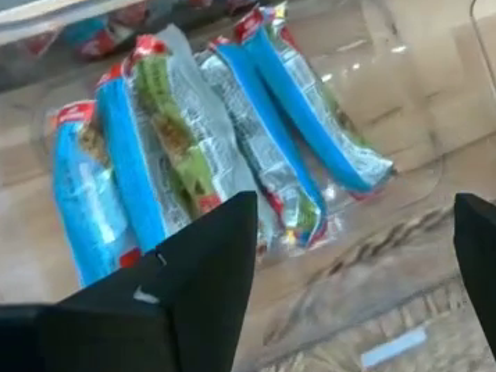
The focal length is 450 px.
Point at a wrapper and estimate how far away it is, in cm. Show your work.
Pixel: (86, 199)
Edge pixels: (56, 201), (115, 183)
Size in the image = √((115 - 56)² + (201 - 183)²) = 62 px
True size ≈ 3.1 cm
Depth = focal length × true size / size in the image = 450 × 3.1 / 62 = 22.5 cm
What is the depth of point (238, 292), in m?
0.088
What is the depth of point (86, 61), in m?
0.263
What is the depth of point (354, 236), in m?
0.286
